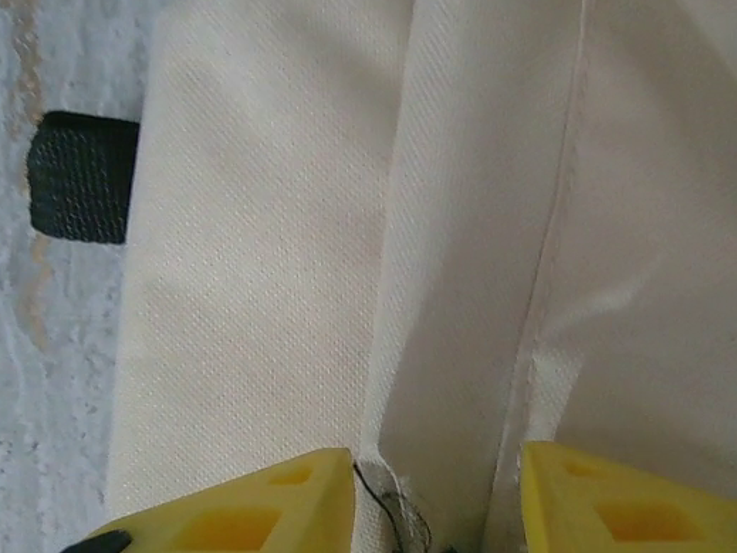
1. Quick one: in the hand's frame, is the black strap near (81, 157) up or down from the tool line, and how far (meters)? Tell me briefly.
You'd move 0.043 m up.
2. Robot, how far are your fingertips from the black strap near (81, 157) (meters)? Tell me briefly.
Close to 0.096 m.
